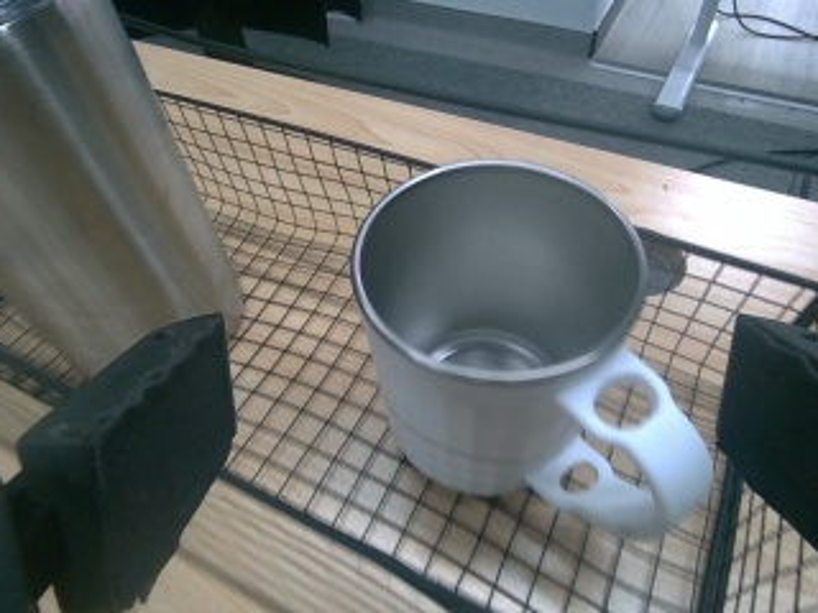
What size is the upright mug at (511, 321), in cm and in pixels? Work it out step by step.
Actual size ≈ 12.5 cm
Opposite edges: (462, 165), (573, 513)
Size in pixels = √((573 − 462)² + (513 − 165)²) = 365 px
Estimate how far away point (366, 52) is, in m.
1.70
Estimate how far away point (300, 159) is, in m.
0.37
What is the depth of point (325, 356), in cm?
26.7
